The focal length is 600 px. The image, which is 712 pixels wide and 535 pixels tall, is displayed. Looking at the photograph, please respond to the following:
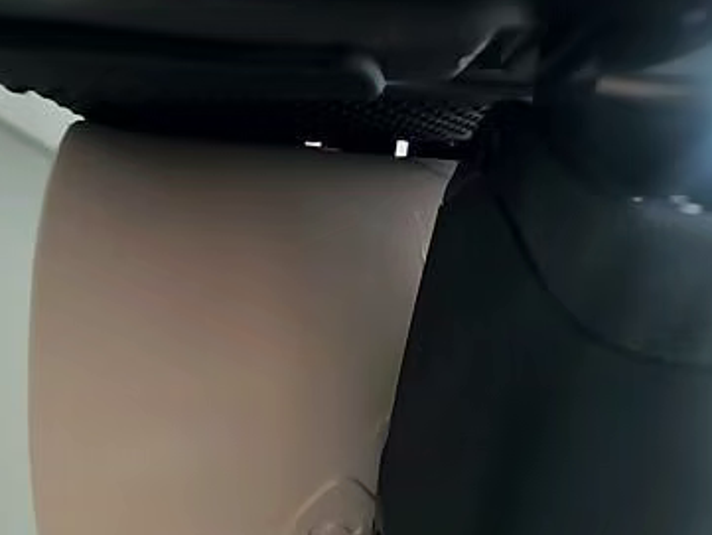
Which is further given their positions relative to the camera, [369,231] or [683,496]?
[369,231]

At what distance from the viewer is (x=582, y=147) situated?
5.7cm

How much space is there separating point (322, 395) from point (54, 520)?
4.0cm

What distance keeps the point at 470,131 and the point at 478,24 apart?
32 millimetres

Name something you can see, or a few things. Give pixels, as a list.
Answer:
- cup (219,368)

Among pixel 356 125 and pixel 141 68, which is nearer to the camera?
pixel 141 68

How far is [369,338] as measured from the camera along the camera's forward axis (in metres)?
0.08

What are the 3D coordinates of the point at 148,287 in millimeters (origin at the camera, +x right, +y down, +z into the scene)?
(-28, 3, 80)

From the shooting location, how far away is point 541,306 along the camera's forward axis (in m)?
0.06

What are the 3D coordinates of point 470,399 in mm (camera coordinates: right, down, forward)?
(12, 14, 67)

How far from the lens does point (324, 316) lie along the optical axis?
83mm

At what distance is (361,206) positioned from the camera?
0.287 feet

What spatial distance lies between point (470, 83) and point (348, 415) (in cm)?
4.6

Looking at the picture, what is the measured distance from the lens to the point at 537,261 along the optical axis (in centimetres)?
6.0

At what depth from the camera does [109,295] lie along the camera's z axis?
0.08 m

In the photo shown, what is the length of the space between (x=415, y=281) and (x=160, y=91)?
4.2 cm

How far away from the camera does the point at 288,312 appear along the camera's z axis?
0.08m
